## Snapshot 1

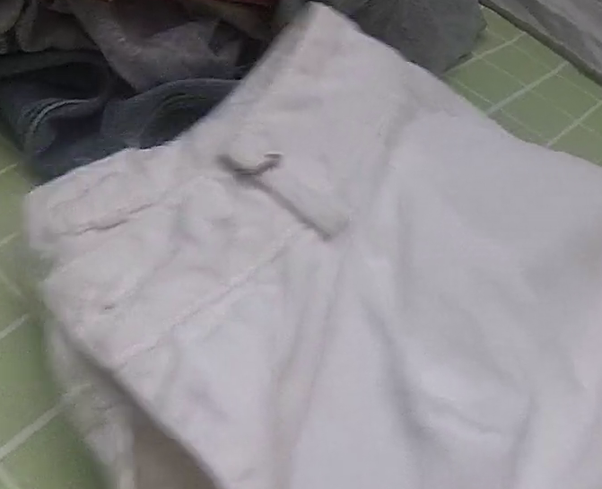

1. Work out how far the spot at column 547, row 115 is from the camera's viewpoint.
39.4 cm
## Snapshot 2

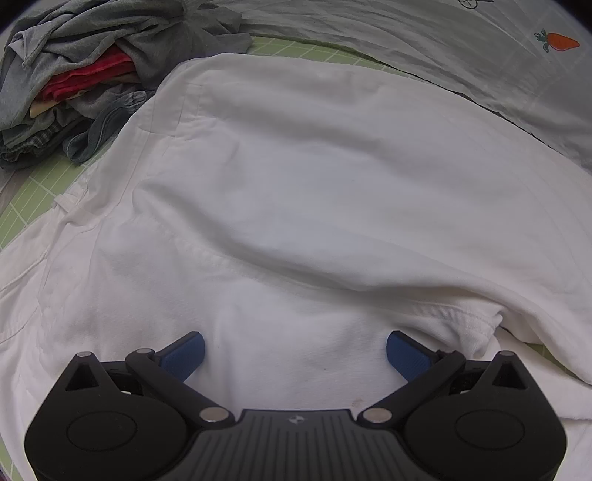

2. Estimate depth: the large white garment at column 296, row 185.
19.6 cm
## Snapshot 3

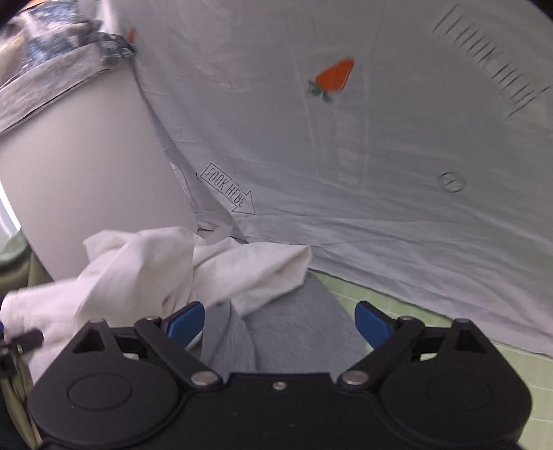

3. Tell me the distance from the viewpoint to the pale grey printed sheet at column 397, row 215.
34.3 cm
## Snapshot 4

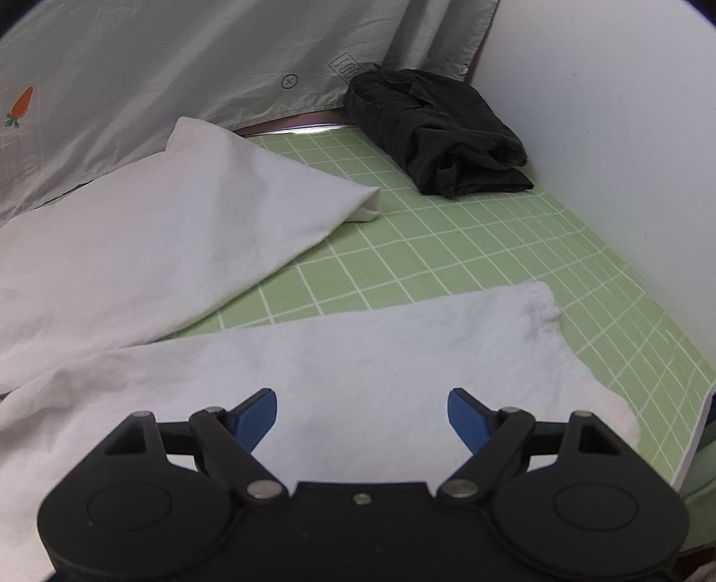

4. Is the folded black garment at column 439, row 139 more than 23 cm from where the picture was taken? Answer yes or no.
yes
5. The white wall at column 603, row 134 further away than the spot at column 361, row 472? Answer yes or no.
yes
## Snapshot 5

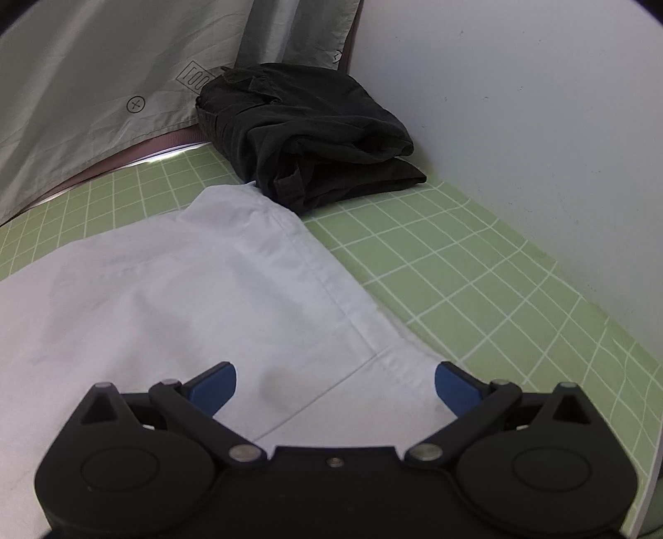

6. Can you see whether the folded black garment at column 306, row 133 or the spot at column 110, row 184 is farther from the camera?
the spot at column 110, row 184
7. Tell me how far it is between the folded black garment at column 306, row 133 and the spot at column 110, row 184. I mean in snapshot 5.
29.0 cm
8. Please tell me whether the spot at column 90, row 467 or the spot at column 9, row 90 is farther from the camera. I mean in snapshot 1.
the spot at column 9, row 90
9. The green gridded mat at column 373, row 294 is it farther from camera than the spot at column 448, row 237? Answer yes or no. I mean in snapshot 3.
yes
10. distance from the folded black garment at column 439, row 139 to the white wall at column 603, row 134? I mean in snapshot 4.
26.5 cm
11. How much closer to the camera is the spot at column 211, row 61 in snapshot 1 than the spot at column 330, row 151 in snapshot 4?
16.4 cm
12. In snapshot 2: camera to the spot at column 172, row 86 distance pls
19.1 cm
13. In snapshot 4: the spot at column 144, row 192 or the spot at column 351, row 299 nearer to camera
the spot at column 351, row 299
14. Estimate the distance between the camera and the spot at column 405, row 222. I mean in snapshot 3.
34.0 cm
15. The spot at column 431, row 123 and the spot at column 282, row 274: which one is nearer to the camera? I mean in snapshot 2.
the spot at column 282, row 274
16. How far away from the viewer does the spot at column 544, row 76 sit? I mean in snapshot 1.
43.0 cm
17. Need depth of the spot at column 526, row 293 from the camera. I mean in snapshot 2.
15.9 cm
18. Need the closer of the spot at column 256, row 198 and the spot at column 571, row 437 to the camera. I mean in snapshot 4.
the spot at column 571, row 437
